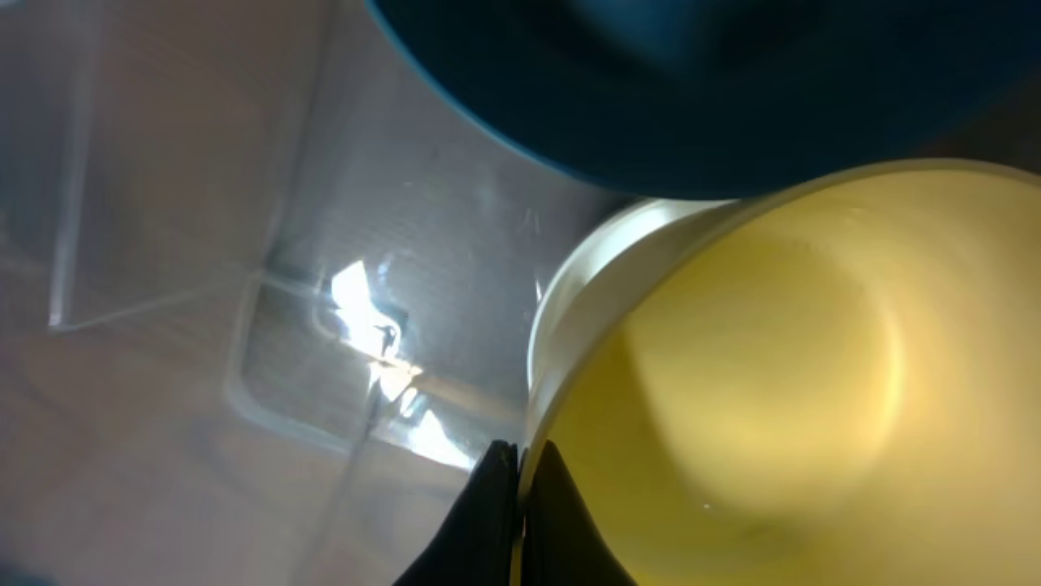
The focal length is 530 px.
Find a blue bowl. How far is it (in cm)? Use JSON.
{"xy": [680, 98], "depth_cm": 17.0}
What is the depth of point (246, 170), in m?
0.223
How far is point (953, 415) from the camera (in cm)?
13.4
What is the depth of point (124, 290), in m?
0.245
